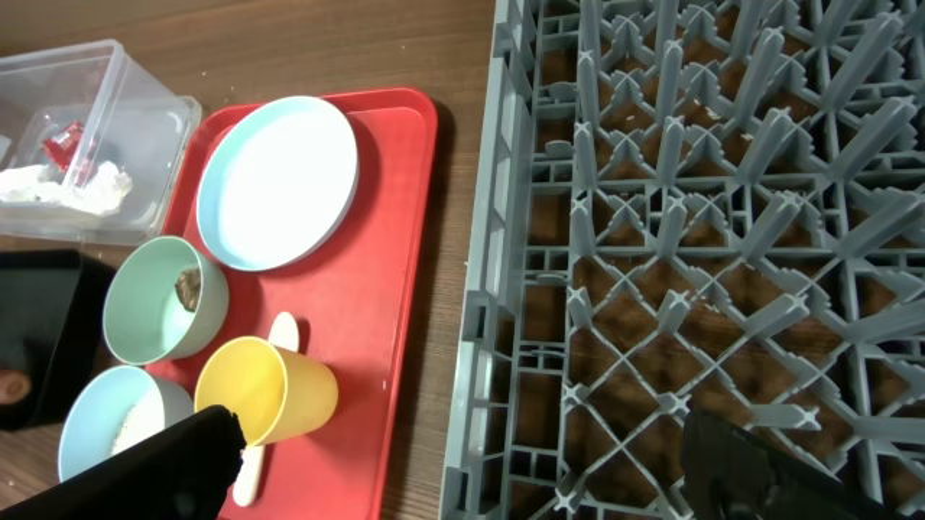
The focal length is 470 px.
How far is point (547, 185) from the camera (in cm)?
35.8
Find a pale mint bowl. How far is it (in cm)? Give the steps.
Location: (152, 331)
Endpoints: (120, 360), (204, 255)
Apparent span = sqrt((204 - 120)**2 + (360 - 255)**2) = 134 px
True span ~ 11.5 cm
Depth = focal length * true span / apparent span = 470 * 11.5 / 134 = 40.3 cm
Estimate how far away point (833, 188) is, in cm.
29.8
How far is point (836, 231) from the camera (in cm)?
29.1
